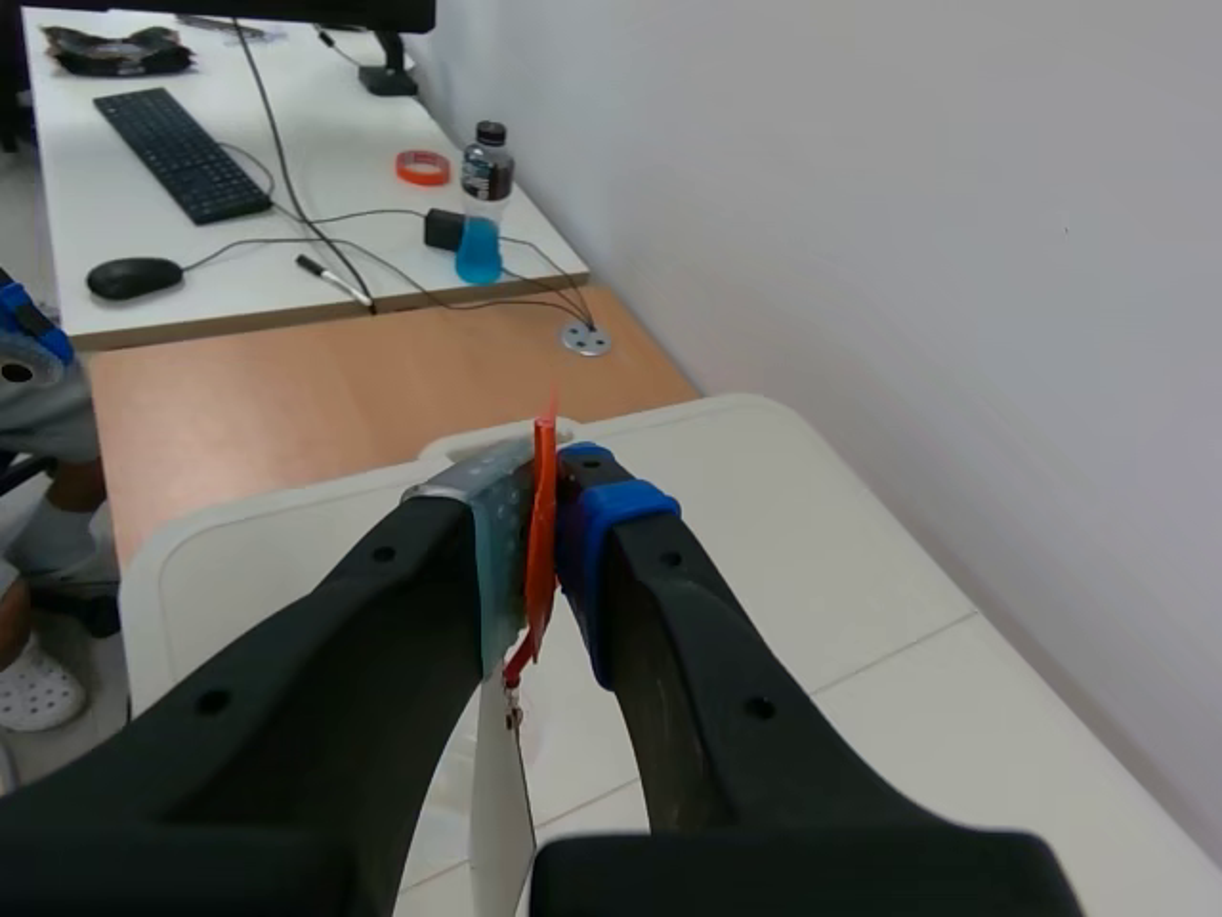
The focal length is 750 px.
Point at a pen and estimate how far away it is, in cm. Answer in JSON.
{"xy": [308, 262], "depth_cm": 102.5}
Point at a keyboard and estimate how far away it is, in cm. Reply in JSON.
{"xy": [205, 182], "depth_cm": 110.2}
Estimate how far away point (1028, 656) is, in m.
0.700
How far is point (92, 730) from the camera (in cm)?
120.1
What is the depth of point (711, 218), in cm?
93.8
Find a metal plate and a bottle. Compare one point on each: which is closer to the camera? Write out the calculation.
Metal plate: at (579, 339), depth ≈ 107.0 cm
Bottle: at (485, 161), depth ≈ 96.8 cm
Compare the depths: 96.8 < 107.0
Closer: bottle
